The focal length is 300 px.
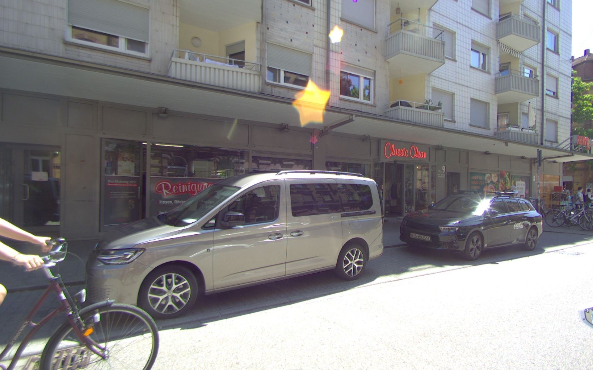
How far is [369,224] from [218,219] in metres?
2.71

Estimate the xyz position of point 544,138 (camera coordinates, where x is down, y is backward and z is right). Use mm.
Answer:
(-2939, -19241, 15553)

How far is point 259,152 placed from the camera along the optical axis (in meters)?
9.85

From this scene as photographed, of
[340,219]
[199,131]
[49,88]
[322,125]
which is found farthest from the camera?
[322,125]

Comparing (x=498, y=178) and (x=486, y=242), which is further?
(x=498, y=178)

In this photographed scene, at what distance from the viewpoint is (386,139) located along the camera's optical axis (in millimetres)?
12660

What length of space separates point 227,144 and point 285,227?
5530 mm

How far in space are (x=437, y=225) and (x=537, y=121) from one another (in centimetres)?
1674

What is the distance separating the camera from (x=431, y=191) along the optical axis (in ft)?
47.2

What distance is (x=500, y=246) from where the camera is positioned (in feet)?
28.0

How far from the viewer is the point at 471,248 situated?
719 centimetres

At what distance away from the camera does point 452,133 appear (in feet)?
40.6

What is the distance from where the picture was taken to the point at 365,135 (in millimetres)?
12124

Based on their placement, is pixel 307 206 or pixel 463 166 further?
pixel 463 166

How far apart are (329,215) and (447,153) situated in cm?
1220

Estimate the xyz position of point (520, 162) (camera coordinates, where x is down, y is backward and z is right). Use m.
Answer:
(-1.47, -18.66, 13.59)

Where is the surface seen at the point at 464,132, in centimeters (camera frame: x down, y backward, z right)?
(-215, -1229, 668)

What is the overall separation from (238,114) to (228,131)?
1.88ft

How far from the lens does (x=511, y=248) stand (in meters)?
8.28

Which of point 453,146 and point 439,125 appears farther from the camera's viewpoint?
point 453,146

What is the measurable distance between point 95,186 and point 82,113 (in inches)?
68.6

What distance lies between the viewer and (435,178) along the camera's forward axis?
14664mm

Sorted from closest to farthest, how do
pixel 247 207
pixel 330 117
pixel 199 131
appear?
pixel 247 207, pixel 199 131, pixel 330 117
